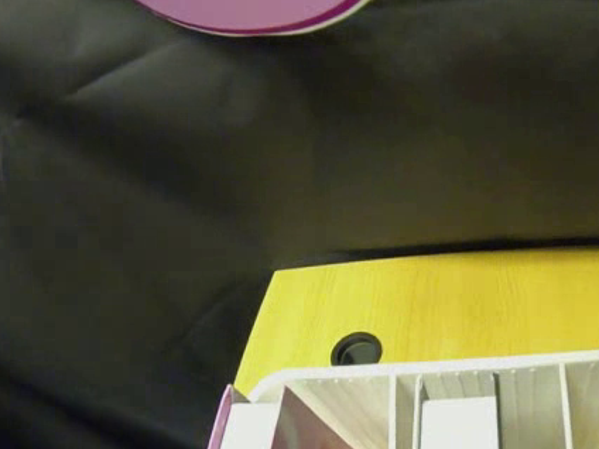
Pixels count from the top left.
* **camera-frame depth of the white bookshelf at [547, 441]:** 8.6 inches
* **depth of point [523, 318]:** 14.7 inches
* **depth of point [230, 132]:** 15.1 inches
